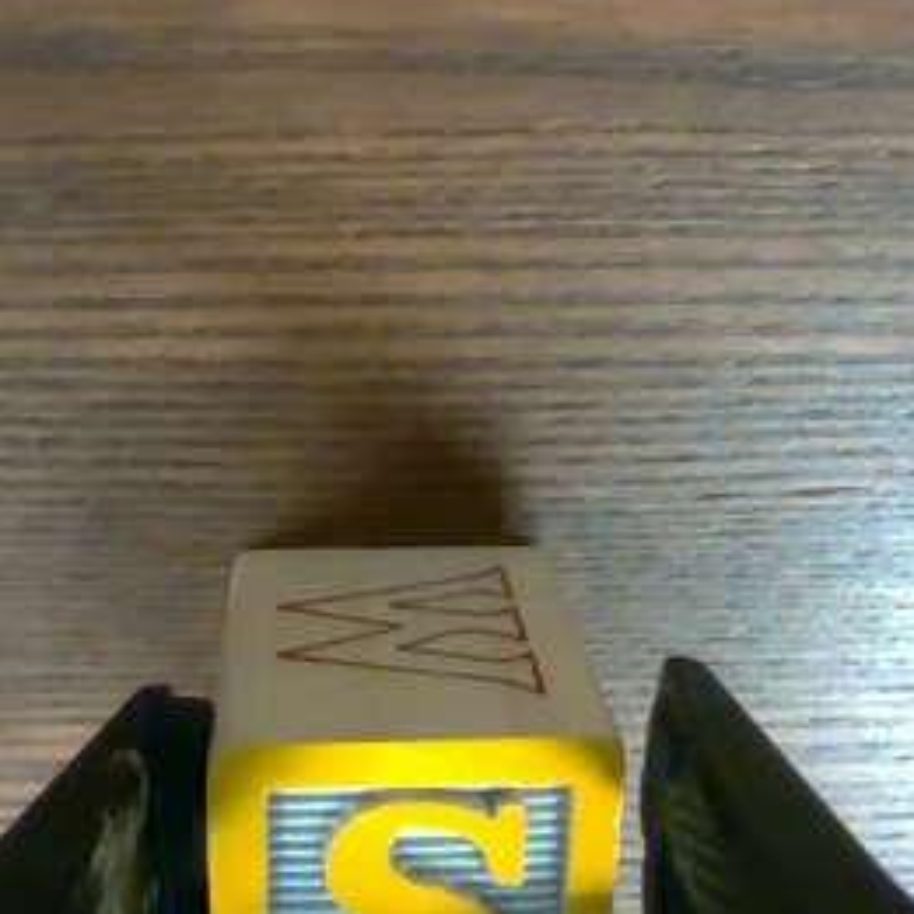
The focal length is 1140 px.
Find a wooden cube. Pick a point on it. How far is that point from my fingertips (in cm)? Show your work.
Where the fingertips would meet: pixel (379, 746), depth: about 9.5 cm
Wooden cube: pixel (414, 747), depth: about 8.1 cm
Ahead = object depth - fingertip depth = 8.1 - 9.5 = -1.4 cm
Right of the fingertips: about 0.3 cm
Down from the fingertips: about -0.5 cm
Straight-line distance = sqrt(ahead^2 + right^2 + down^2) = sqrt((-1.4)^2 + 0.3^2 + (-0.5)^2) = 1.5 cm
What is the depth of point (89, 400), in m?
0.105
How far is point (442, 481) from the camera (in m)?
0.108
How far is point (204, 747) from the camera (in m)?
0.088
